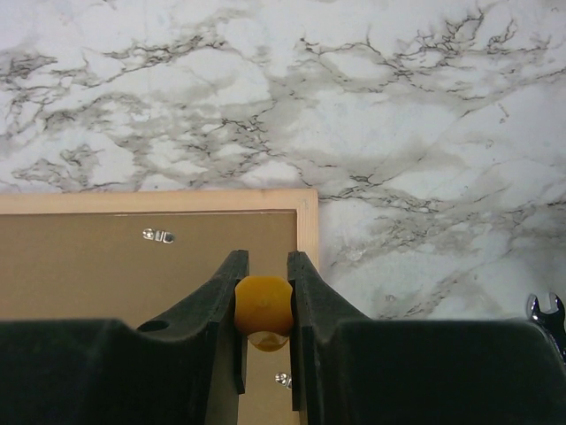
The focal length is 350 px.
1. Tell me the distance from the camera to point (x=512, y=81). Tell me briefly.
I'd estimate 27.2cm.
2. How much distance separates the camera from point (x=336, y=179)? Tell me briefly.
It's about 26.8cm away.
3. For this image, determine the depth of point (x=131, y=78). Tell me briefly.
Looks like 28.2cm.
